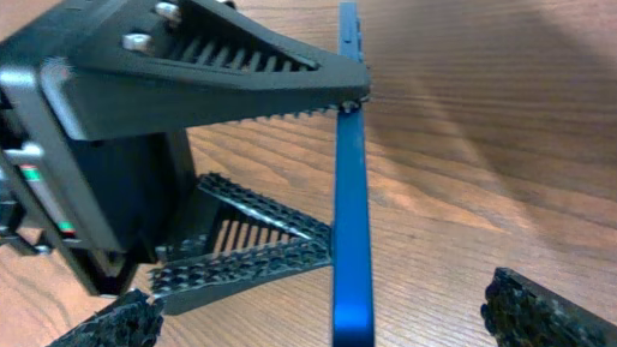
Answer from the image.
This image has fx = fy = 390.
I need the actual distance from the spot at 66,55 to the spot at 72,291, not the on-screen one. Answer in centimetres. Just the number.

54.6

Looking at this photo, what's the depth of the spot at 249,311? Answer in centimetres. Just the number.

33.6

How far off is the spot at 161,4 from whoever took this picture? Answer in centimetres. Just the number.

11.3

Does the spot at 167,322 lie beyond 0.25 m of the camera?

yes

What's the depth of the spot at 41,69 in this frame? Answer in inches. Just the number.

3.2

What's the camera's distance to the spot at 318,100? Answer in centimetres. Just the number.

10.7

